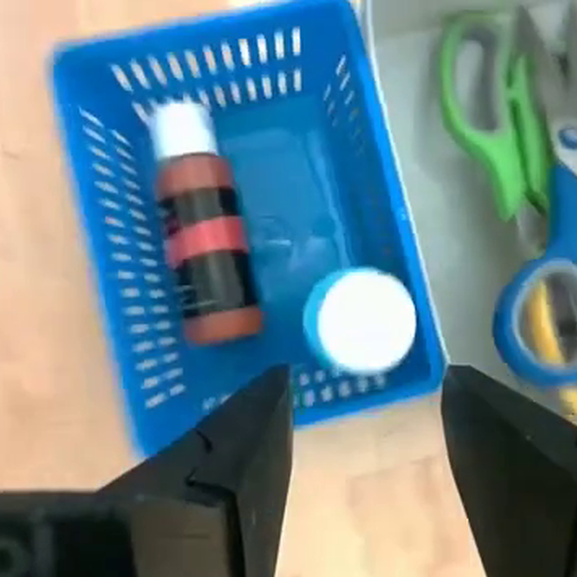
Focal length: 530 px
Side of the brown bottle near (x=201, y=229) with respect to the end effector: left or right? left
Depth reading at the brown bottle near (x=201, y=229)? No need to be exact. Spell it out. twenty-one centimetres
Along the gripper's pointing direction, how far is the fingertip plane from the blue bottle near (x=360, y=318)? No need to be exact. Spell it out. four centimetres
